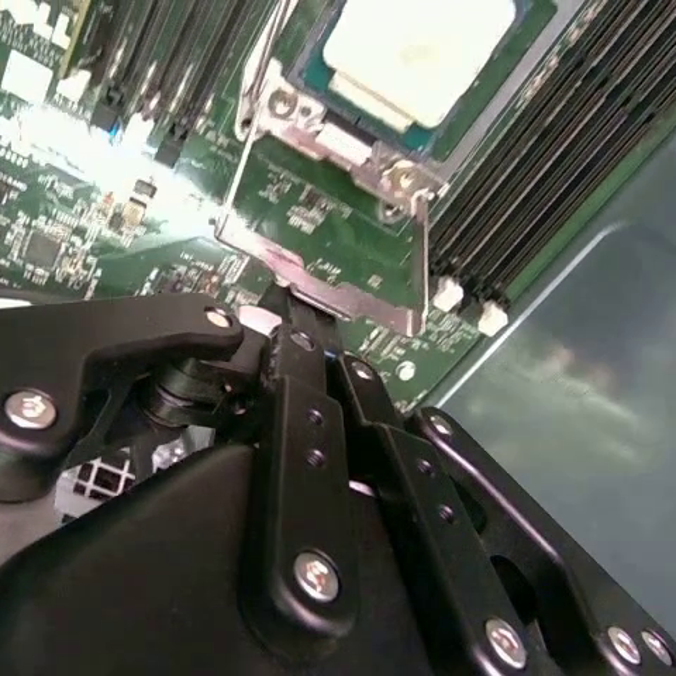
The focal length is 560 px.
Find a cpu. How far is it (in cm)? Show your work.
Position in the image: (418, 51)
Opposite edges: (326, 66), (483, 66)
Size in pixels = 483 - 326 = 157 px
Physical size ≈ 4.6 cm
Depth = focal length · physical size / size in pixels = 560 · 4.6 / 157 = 16.4 cm
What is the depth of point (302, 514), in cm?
7.3
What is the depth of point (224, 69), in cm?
16.9
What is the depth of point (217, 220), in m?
0.192
